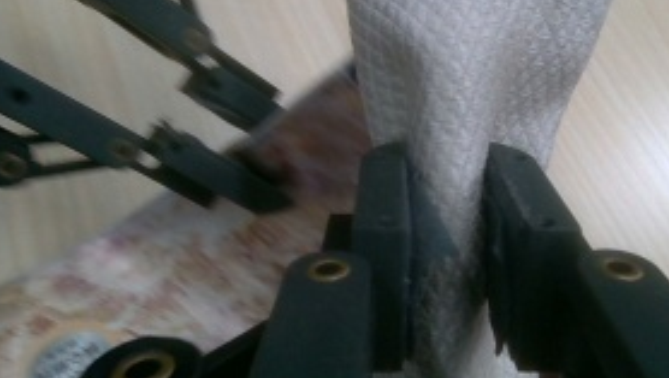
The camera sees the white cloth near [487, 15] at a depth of 3.4in.
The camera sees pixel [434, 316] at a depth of 3.3in.
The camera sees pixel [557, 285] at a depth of 2.8in.
